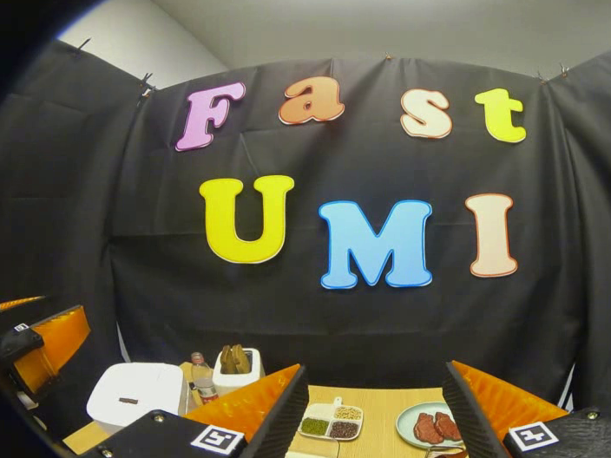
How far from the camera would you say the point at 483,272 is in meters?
0.736

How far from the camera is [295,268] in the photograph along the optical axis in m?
0.880

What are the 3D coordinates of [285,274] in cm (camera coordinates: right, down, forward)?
(-6.8, 16.2, 88.5)

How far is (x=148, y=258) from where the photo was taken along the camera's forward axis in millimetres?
942

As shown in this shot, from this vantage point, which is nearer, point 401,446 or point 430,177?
point 401,446

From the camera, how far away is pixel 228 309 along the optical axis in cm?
90.7

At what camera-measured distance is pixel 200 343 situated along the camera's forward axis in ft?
2.986

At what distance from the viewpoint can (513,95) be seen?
0.796 m

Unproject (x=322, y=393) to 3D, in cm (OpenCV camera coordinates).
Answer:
(2.1, 54.3, 69.6)

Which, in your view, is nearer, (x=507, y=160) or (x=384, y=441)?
(x=384, y=441)

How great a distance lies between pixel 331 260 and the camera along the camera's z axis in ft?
2.822

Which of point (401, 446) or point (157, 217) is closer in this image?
point (401, 446)

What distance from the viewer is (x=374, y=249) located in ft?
2.741

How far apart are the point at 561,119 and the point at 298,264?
1215 millimetres

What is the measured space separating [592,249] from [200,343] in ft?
4.626

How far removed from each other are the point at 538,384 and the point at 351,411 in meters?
0.682

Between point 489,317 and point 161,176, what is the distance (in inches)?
51.38
